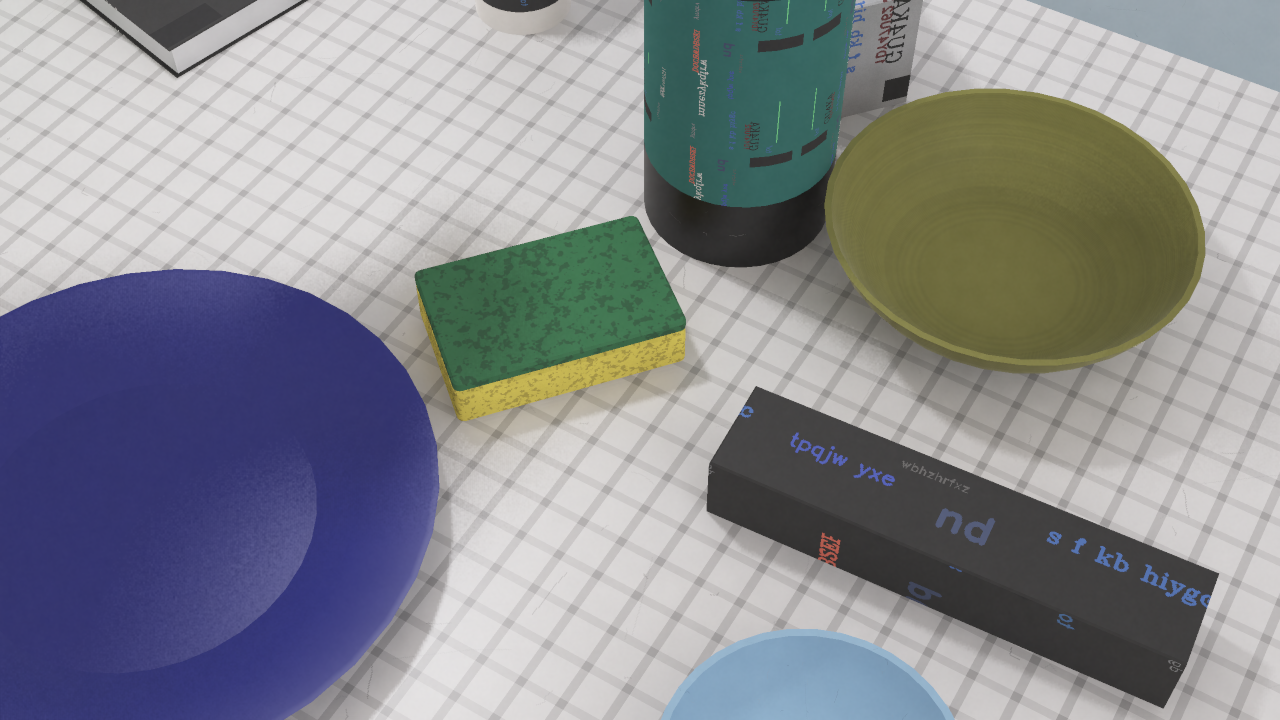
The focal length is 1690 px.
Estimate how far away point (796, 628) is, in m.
0.66
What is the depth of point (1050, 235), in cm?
77.9
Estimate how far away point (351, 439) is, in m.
0.70
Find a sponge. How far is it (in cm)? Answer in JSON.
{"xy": [550, 317], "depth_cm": 71.8}
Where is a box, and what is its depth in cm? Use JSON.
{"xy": [962, 545], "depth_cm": 63.8}
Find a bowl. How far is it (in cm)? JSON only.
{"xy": [1014, 229], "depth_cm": 78.2}
